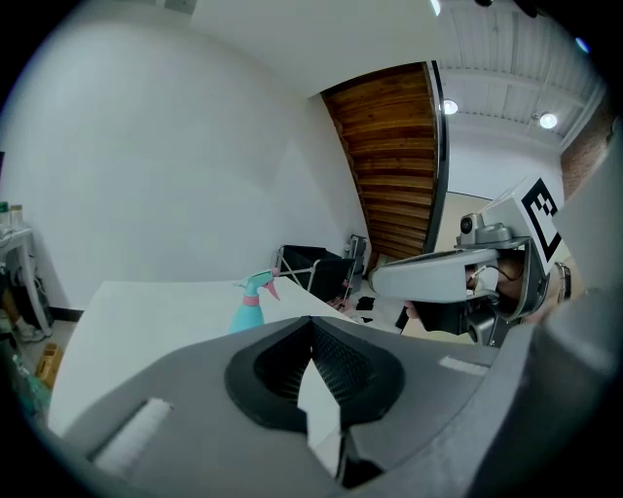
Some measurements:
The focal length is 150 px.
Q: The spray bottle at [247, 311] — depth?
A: Maybe 24.4 centimeters.
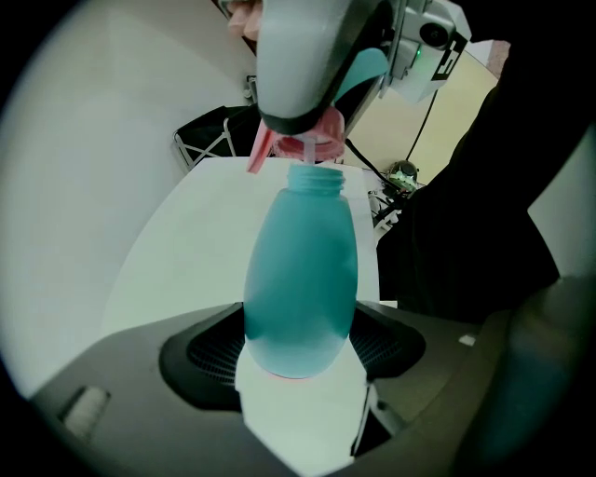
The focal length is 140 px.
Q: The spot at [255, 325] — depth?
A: Maybe 6.3 centimeters.
